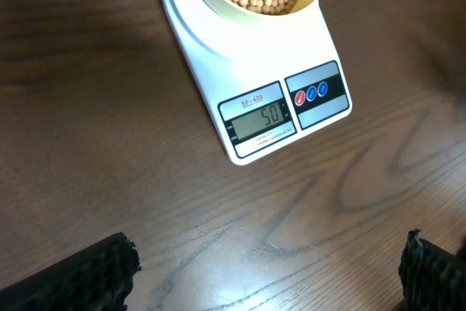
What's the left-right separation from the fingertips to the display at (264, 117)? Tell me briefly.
Something like 0.7 centimetres left.
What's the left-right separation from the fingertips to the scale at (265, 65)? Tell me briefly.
Something like 0.5 centimetres left.
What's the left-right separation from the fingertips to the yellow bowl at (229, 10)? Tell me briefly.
Something like 3.1 centimetres left.
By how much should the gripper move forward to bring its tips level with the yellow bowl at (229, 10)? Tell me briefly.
The yellow bowl at (229, 10): 16.6 centimetres.
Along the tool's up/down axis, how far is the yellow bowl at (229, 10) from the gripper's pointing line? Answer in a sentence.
Offset is 7.5 centimetres up.
